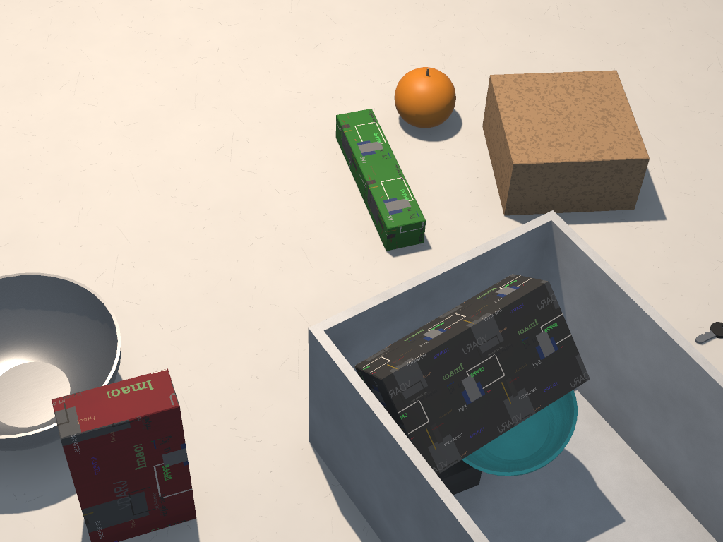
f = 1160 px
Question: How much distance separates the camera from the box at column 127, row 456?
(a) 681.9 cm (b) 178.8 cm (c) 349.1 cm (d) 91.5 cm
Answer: (d)

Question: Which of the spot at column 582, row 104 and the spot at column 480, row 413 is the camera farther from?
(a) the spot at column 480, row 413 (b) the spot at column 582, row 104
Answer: (b)

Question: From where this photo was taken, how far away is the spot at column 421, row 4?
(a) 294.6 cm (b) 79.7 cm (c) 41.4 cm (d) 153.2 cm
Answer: (d)

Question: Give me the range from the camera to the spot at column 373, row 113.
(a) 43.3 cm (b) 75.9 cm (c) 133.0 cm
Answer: (c)

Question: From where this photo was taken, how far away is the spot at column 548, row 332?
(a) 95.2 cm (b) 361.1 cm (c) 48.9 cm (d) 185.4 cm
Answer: (a)

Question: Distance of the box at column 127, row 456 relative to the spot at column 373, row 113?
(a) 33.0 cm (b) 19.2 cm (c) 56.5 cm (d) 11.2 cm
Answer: (c)

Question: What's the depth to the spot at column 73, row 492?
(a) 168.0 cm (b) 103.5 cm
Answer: (b)

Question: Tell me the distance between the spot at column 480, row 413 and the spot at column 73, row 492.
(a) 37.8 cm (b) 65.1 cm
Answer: (a)

